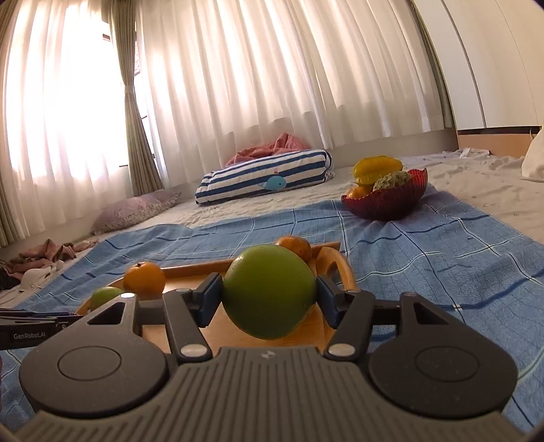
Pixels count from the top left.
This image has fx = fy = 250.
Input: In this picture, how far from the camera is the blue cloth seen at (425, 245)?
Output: 12.4 in
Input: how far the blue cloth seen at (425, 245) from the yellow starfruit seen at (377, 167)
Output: 10.9 in
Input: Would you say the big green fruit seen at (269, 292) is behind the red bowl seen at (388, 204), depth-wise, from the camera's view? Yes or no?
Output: no
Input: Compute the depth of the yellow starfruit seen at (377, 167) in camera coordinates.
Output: 21.3 in
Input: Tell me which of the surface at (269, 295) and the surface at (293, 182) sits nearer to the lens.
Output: the surface at (269, 295)
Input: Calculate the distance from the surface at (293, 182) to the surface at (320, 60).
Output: 38.6 in
